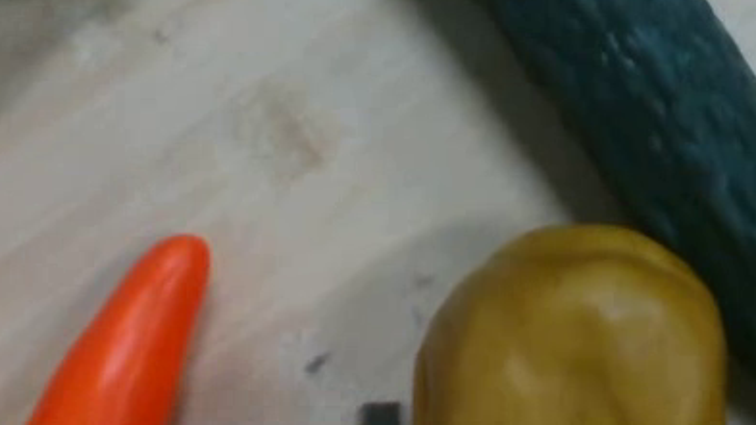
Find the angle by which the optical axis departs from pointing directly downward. around 13 degrees
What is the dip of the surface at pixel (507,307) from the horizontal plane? around 36 degrees
